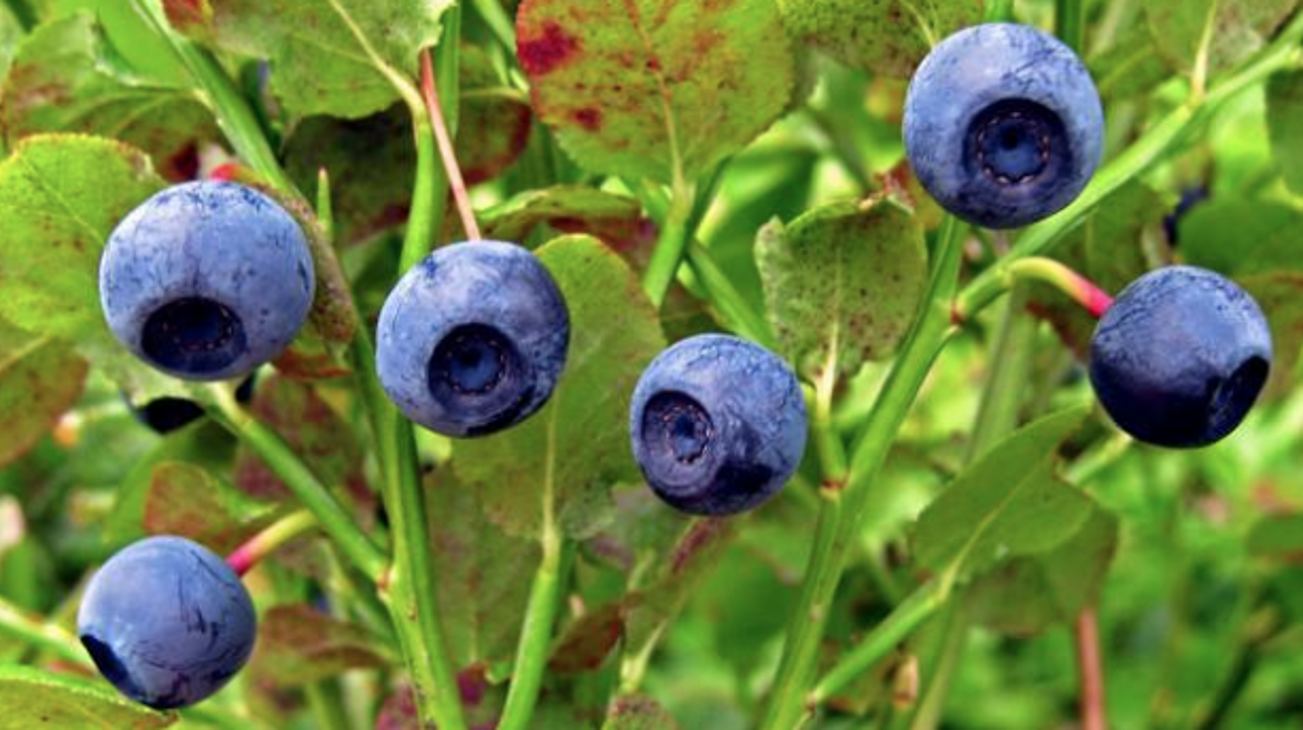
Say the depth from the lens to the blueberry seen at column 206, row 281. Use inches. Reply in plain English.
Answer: That's 4.3 inches.
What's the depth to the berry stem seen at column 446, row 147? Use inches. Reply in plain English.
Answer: 4.5 inches.
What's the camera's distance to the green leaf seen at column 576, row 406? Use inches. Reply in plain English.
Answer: Approximately 4.7 inches.
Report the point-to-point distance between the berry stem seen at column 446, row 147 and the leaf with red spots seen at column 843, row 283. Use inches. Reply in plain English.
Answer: About 0.7 inches.
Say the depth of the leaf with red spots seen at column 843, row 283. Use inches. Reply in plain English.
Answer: About 4.7 inches.
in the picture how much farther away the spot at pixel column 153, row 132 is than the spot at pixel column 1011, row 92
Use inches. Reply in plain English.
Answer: Close to 0.8 inches.
